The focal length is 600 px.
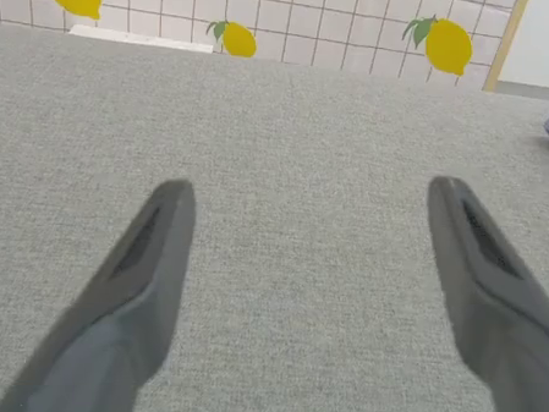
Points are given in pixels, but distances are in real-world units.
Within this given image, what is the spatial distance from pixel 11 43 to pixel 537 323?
41.7 centimetres

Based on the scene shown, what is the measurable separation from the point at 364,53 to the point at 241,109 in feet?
2.130

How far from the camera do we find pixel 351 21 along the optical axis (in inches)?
36.63

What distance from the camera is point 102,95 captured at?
355mm

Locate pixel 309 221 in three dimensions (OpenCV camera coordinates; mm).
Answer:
(17, 7, 287)

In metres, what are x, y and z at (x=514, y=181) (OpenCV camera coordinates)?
(0.138, -0.015, 0.343)

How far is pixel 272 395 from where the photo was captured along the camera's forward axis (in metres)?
0.215

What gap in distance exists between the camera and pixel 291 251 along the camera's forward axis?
0.269 meters

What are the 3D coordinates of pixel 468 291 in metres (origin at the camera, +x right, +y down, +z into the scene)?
(0.027, 0.012, 0.084)

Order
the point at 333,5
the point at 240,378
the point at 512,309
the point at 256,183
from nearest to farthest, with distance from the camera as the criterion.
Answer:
1. the point at 512,309
2. the point at 240,378
3. the point at 256,183
4. the point at 333,5

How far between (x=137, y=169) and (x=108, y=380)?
0.762 feet

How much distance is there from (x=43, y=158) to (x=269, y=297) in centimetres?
13.7

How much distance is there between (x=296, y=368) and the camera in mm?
224

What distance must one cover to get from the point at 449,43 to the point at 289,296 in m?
0.814

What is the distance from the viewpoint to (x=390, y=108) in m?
0.400

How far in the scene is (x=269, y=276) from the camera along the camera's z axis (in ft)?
0.838

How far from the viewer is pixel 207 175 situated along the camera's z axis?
30.4 cm

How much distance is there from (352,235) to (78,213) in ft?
0.410

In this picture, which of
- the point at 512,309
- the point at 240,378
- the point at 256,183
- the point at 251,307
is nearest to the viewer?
the point at 512,309

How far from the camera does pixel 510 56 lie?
1.156m

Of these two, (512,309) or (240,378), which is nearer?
(512,309)

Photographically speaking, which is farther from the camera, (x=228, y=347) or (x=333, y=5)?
(x=333, y=5)

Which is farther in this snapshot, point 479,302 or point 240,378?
point 240,378
